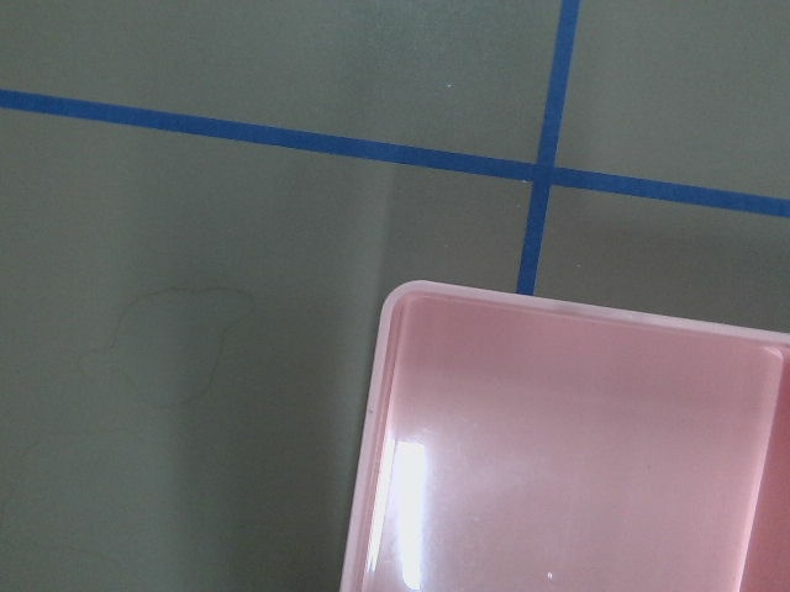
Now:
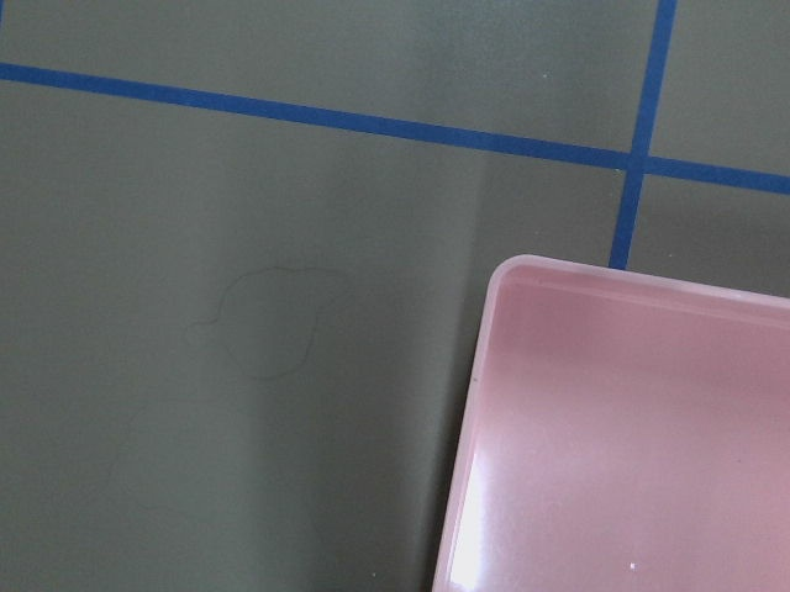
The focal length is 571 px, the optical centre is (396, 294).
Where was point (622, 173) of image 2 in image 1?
[529, 184]
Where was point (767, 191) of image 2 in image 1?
[669, 200]
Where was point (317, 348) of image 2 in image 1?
[224, 371]
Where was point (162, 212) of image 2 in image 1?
[49, 232]
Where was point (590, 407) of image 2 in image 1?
[504, 420]
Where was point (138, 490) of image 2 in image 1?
[36, 529]
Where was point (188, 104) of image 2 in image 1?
[73, 115]
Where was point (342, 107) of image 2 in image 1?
[241, 118]
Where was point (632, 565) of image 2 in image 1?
[550, 575]
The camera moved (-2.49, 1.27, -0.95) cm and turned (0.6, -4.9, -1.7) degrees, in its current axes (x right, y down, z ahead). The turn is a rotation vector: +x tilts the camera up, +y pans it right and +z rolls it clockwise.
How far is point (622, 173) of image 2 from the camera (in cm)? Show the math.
In image 1: (529, 184)
Lens distortion: small
Corrected for the turn = (529, 184) rotated by (-0.6, 4.9, 1.7) degrees = (585, 192)
Disparity in x = 585 − 622 = -37 px
Pixels from centre = 585 − 396 = 189 px
Depth = (focal length × move right − pixels from centre × move ahead) / disparity = (571 × (-2.49) − 189 × (-0.95)) / (-37) = (-1421.79 − (-179.55)) / (-37) = -1242.24 / (-37) = 33.6 cm
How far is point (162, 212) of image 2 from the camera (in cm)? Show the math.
In image 1: (49, 232)
Lens distortion: small
Corrected for the turn = (49, 232) rotated by (-0.6, 4.9, 1.7) degrees = (115, 232)
Disparity in x = 115 − 162 = -47 px
Pixels from centre = 115 − 396 = -281 px
Depth = (focal length × move right − pixels from centre × move ahead) / disparity = (571 × (-2.49) − (-281) × (-0.95)) / (-47) = (-1421.79 − 266.95) / (-47) = -1688.74 / (-47) = 35.9 cm
